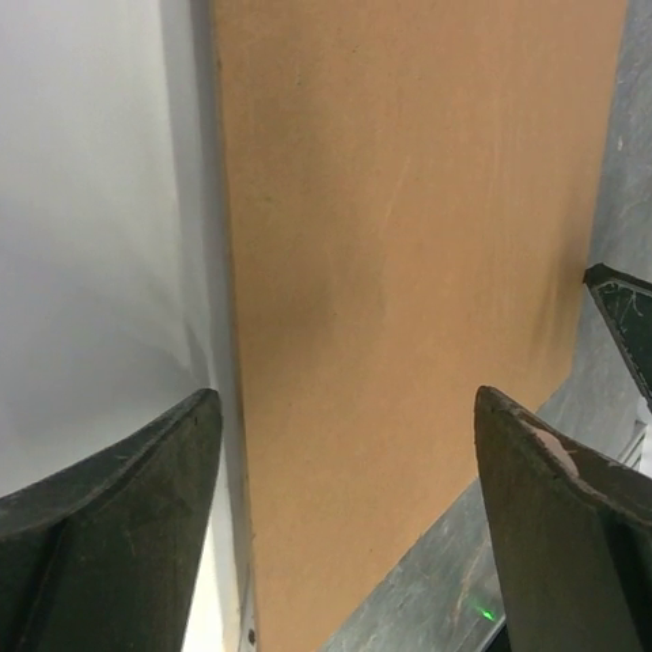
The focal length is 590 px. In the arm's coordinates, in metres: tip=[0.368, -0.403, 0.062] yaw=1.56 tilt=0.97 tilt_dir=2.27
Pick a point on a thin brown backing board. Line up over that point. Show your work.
Thin brown backing board: at (413, 112)
Going straight down, the gripper lands at: (271, 373)
Offset right in the picture ≈ 0.064 m
Offset up in the picture ≈ 0.072 m
Picture right, in the arm's axes = (cos(yaw), sin(yaw)) = (cos(1.56), sin(1.56)) = (0.011, 1.000)
Picture up, in the arm's axes = (-sin(yaw), cos(yaw)) = (-1.000, 0.011)
Move = offset right * picture right + offset up * picture up = 0.064 * (0.011, 1.000) + 0.072 * (-1.000, 0.011) = (-0.071, 0.065) m
Goal = tip + move = (0.368, -0.403) + (-0.071, 0.065) = (0.297, -0.338) m
Distance to move = sqrt((-0.071)^2 + 0.065^2) = 0.096 m
Already lined up (within 0.02 m)? 0.096 >= 0.02, so no
